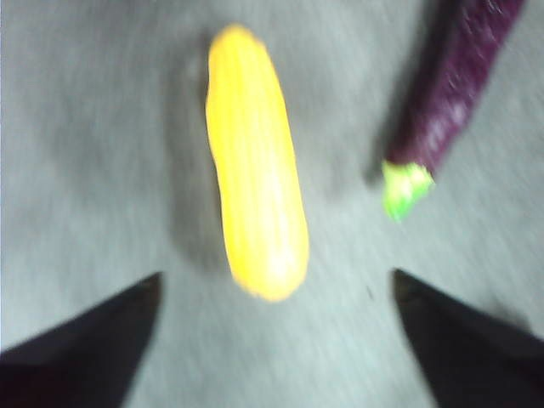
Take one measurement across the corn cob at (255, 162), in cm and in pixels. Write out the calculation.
Physical size ≈ 4.1 cm
Opposite edges: (216, 169), (295, 156)
Apparent size = √((295 − 216)² + (169 − 156)²) = 80 px
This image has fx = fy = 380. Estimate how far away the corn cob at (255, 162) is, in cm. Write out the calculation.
Distance from the camera = focal length × physical size ÷ apparent size = 380 × 4.1 ÷ 80 = 19.5 cm
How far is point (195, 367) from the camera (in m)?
0.248
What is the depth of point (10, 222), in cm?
22.8
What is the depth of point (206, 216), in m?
0.240
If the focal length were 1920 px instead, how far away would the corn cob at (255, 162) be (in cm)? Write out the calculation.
Distance from the camera = focal length × physical size ÷ apparent size = 1920 × 4.1 ÷ 80 = 98.4 cm
